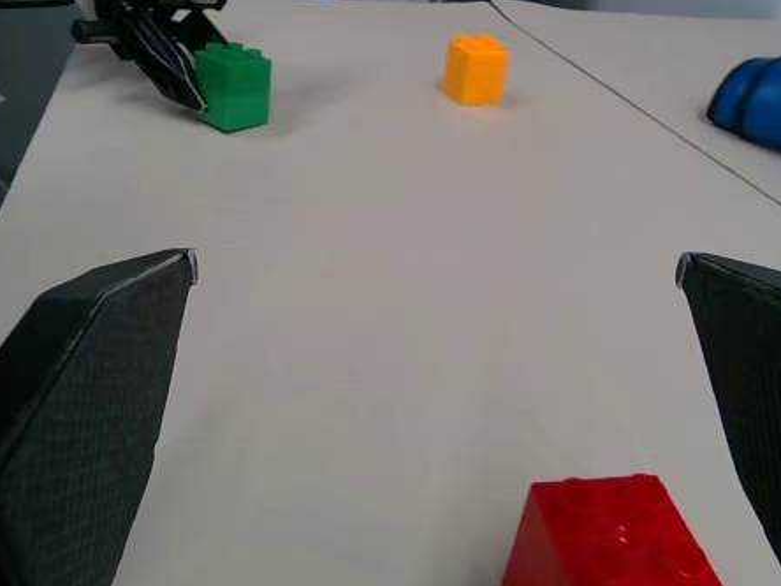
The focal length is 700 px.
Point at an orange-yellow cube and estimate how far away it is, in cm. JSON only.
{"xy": [475, 69], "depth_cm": 46.0}
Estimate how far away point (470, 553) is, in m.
0.181
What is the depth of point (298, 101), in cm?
44.6
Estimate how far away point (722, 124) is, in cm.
48.7
